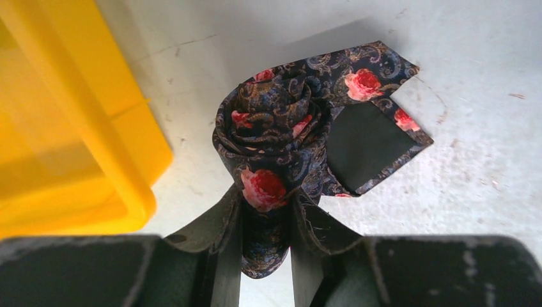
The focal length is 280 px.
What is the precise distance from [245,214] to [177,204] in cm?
13.3

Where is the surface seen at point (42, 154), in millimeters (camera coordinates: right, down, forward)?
(-194, 0, 229)

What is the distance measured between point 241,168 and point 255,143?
1.2cm

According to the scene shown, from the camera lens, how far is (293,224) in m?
0.114

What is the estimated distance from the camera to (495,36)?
13.5cm

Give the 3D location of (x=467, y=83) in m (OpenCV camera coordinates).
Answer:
(0.105, -0.038, 0.146)

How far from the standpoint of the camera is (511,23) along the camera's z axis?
0.131 meters

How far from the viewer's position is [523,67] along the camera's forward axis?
139 mm

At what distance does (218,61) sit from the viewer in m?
0.167

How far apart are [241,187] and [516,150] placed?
0.161 meters

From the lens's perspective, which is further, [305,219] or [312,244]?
[305,219]

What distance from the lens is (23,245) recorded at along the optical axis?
0.111 feet

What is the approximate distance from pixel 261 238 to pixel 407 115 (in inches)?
4.30

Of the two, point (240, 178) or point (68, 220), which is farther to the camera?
point (68, 220)

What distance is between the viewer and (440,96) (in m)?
0.152

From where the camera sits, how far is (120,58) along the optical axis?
17.1 centimetres

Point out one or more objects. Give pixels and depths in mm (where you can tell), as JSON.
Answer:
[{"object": "yellow tray", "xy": [77, 127], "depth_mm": 130}, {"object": "rolled tie", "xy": [275, 140]}]

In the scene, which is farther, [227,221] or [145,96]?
[145,96]
